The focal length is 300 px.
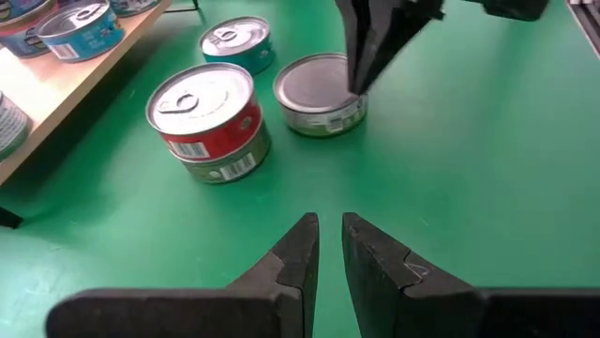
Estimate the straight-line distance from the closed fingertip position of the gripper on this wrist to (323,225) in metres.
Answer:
0.11

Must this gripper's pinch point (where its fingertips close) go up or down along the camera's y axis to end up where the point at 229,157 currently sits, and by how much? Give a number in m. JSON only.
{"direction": "up", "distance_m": 0.030}

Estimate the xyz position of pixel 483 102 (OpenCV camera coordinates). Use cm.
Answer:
(16.0, -6.1, 26.7)

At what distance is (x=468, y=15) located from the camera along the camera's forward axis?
35.2 cm

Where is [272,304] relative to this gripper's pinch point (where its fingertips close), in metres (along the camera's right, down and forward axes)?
(-0.014, -0.004, -0.075)

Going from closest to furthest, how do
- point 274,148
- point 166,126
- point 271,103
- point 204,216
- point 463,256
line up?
1. point 463,256
2. point 166,126
3. point 204,216
4. point 274,148
5. point 271,103

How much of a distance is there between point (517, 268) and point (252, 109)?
207 millimetres

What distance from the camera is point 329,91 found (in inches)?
10.50

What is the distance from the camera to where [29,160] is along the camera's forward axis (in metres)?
0.33

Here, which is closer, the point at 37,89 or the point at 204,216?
the point at 204,216

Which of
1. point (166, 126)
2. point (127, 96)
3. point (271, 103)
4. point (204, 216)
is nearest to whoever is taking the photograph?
point (166, 126)

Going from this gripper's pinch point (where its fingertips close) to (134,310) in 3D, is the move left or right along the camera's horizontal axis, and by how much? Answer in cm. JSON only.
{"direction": "left", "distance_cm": 3.0}

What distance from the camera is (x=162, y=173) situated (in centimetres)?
28.1

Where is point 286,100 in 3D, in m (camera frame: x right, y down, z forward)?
(-0.014, -0.062, 0.268)

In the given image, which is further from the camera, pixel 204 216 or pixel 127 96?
pixel 127 96

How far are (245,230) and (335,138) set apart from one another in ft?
0.37

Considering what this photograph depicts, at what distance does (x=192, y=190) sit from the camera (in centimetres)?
26.3

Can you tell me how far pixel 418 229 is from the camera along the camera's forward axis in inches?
8.19

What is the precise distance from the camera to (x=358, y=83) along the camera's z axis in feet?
0.78

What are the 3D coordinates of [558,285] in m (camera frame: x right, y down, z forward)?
(0.148, 0.066, 0.174)

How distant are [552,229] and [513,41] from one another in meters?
0.22

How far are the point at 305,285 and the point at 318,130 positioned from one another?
8.55 inches

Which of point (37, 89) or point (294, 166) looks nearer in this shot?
point (294, 166)

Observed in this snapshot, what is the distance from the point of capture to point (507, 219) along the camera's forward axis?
20.2cm

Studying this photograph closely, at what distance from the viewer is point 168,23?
478 mm

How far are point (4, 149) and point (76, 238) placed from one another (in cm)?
9.9

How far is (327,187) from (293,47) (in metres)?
0.21
